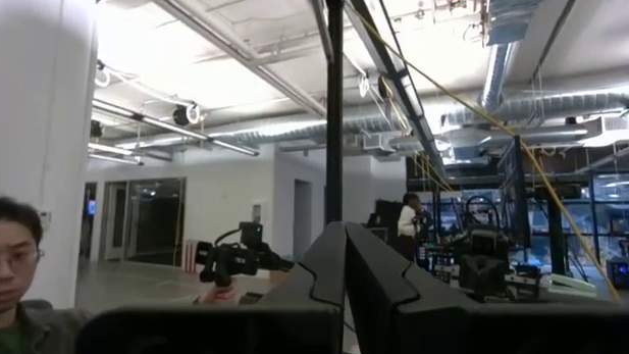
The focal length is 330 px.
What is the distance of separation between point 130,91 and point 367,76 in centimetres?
310.3

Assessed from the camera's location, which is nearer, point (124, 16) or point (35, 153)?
point (35, 153)

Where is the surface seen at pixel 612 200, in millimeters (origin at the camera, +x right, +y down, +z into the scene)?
(4374, 344, 4781)

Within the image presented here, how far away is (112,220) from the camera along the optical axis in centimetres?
562.9

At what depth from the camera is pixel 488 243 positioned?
669 mm

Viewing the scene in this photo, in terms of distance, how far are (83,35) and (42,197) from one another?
4.394 ft

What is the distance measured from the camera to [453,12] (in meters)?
2.770

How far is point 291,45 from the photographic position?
130.93 inches

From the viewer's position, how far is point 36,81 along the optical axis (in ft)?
7.853

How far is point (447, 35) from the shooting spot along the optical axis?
307.0cm

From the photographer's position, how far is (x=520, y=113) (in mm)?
4306

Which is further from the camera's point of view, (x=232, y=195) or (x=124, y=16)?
(x=232, y=195)

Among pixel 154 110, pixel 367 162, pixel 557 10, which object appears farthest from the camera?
pixel 367 162

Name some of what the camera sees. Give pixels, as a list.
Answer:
- person (23, 329)

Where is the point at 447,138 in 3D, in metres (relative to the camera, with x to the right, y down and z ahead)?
(2.147, -0.627, 5.333)

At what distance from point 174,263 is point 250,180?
6.302 ft

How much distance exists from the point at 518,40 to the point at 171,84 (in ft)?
12.694

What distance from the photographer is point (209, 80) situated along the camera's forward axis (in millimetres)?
4189
